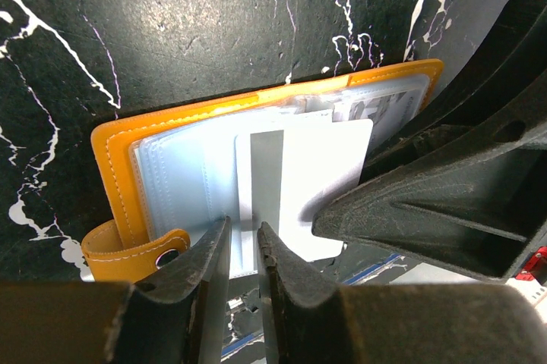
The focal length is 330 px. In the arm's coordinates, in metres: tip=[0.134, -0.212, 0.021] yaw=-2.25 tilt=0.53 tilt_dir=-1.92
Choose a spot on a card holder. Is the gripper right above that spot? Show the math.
Card holder: pixel (121, 243)
Spot straight below the gripper: (241, 224)
Error right in the image ≈ -0.050 m
Error up in the image ≈ 0.015 m (as if seen from straight overhead; perspective puts the point's pixel below the landing spot)
Image right, in the arm's axes = (cos(yaw), sin(yaw)) = (cos(-2.25), sin(-2.25)) = (-0.628, -0.778)
Image up, in the arm's axes = (-sin(yaw), cos(yaw)) = (0.778, -0.628)
Move = error right × image right + error up × image up = -0.050 × (-0.628, -0.778) + 0.015 × (0.778, -0.628) = (0.043, 0.029) m
Goal = tip + move = (0.134, -0.212) + (0.043, 0.029) = (0.177, -0.183) m
Length of the move = √(0.043² + 0.029²) = 0.052 m
Lined up (within 0.02 m)? 0.052 ≥ 0.02, so no
